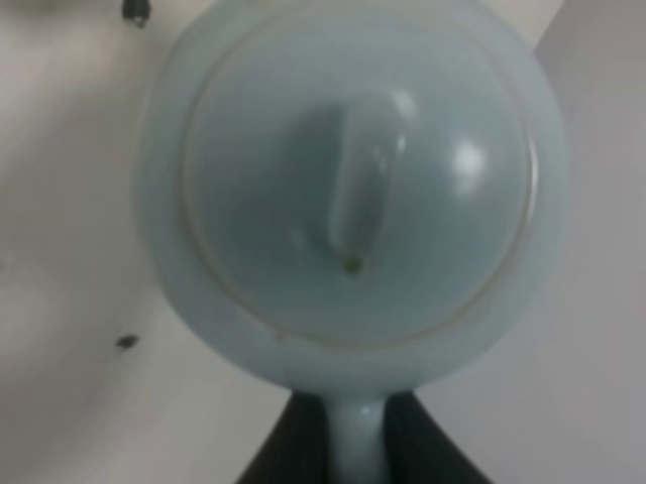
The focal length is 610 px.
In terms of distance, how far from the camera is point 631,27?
19.46 inches

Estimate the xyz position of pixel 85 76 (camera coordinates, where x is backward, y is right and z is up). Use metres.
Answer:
(-0.159, -0.061, 0.044)

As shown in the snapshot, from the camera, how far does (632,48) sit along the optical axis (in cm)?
49.0

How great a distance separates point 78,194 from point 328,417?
0.357 ft

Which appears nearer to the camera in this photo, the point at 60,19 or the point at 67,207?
the point at 60,19

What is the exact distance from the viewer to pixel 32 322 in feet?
0.60

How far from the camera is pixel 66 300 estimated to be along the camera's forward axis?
0.19 metres

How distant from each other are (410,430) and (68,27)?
0.406 ft

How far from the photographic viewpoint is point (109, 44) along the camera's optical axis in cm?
16.1

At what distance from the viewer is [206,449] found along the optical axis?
0.31m

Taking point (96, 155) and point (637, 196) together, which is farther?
point (637, 196)

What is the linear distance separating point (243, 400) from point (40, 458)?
121mm

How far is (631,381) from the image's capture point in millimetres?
431

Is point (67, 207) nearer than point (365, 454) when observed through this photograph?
No

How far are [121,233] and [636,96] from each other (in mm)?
436

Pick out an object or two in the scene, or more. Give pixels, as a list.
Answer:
- lid (355,206)

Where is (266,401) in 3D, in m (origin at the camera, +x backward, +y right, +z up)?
(-0.344, -0.030, -0.088)

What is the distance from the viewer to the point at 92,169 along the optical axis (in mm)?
174
